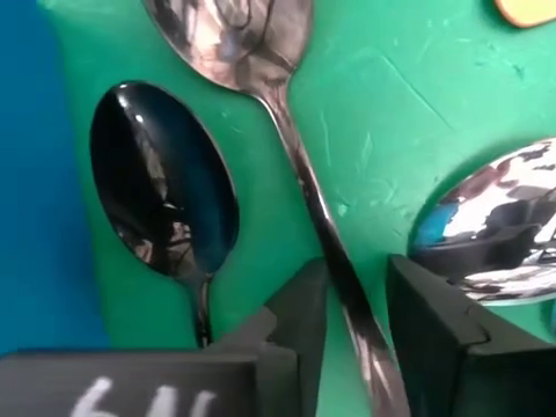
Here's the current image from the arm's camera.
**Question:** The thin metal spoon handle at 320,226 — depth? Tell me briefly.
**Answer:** 0.103 metres or so.

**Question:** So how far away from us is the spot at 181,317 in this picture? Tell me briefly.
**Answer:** Depth: 0.109 metres.

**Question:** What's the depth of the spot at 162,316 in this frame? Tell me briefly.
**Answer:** The depth is 0.109 metres.

